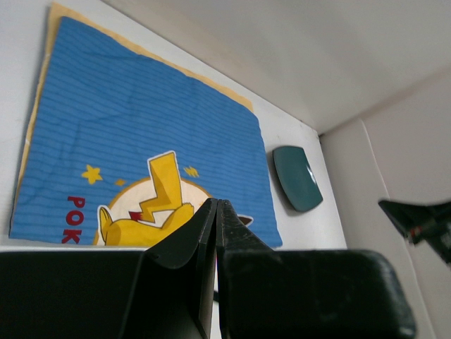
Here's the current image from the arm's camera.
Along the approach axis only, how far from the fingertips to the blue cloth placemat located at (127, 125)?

about 0.261 metres

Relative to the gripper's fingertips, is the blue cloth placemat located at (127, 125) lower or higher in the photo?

higher

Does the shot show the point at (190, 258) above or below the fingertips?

below

